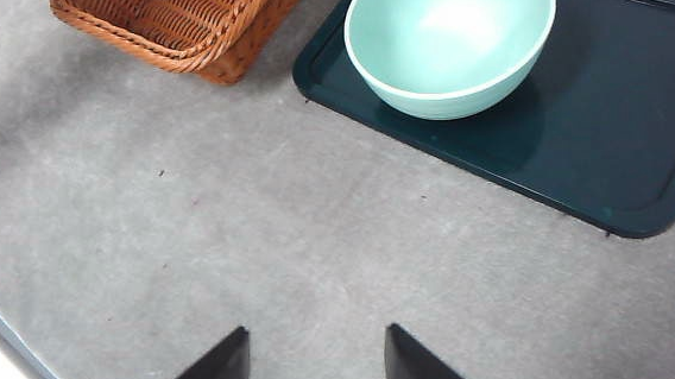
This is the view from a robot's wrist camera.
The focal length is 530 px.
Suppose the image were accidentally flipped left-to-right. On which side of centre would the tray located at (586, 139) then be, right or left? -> left
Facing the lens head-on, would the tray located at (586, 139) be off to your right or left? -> left
